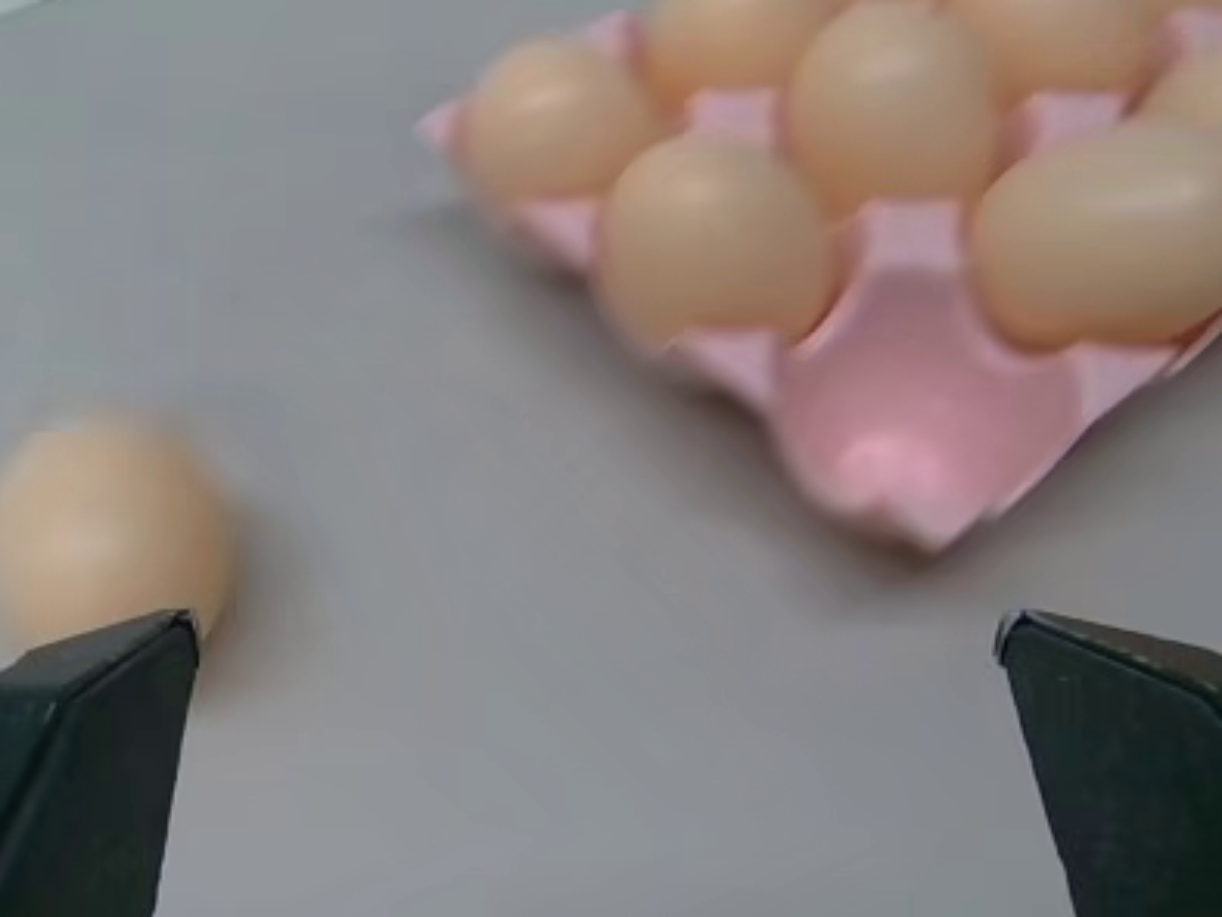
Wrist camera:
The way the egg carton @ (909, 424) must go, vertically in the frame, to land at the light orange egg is up.
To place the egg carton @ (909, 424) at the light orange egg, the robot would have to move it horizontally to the left in the image.
